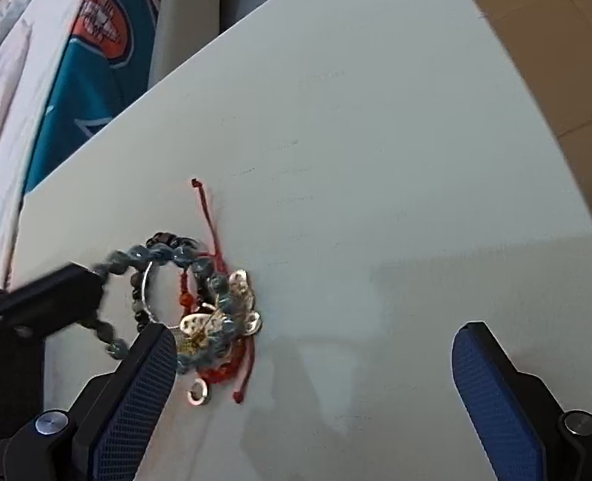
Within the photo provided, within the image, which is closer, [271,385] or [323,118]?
[271,385]

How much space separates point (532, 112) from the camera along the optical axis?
0.476 ft

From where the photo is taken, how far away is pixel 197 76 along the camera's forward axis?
290mm

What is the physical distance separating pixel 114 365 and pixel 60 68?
1.610 ft

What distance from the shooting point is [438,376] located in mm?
142

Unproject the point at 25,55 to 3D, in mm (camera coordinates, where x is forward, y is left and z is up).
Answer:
(707, 514, 338)

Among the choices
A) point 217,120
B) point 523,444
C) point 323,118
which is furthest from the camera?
point 217,120

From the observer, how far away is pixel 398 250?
16.6 centimetres

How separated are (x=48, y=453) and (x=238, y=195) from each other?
0.568 ft

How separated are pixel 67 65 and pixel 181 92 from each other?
37.8 cm

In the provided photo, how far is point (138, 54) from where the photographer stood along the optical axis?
2.336 feet

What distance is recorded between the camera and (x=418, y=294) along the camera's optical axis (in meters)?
0.155

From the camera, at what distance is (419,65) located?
18.3 cm

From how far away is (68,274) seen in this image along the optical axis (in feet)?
0.547

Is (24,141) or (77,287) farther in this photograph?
(24,141)

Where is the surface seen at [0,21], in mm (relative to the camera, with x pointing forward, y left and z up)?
(1039, 884, 629)

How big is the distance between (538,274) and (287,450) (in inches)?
4.44

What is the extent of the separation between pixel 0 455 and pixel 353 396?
119mm

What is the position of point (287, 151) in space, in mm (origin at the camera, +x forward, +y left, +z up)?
(217, 4, 43)

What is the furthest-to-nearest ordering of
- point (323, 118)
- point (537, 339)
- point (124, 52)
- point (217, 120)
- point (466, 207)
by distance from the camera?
point (124, 52), point (217, 120), point (323, 118), point (466, 207), point (537, 339)

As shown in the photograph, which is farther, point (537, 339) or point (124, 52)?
point (124, 52)

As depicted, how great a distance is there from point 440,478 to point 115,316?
206mm

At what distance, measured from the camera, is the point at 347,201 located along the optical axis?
0.187 metres
